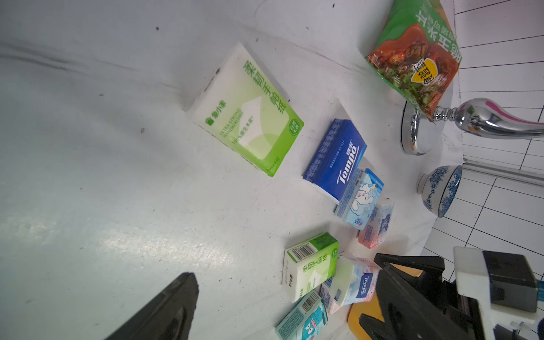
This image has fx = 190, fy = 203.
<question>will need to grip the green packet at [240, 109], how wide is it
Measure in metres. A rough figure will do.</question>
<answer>0.05</answer>
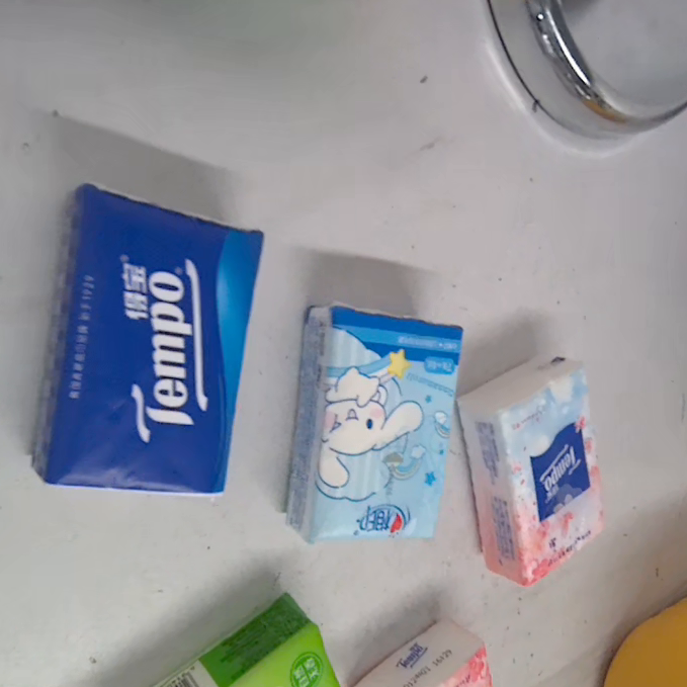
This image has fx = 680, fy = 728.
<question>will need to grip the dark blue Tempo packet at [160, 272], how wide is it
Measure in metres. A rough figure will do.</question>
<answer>0.05</answer>
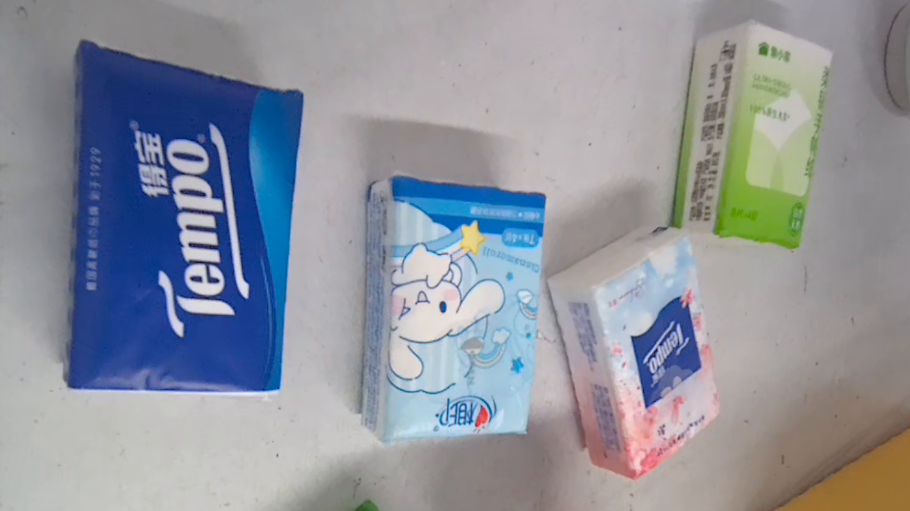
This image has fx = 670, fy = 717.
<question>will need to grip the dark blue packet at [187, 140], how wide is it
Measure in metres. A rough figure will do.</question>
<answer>0.05</answer>
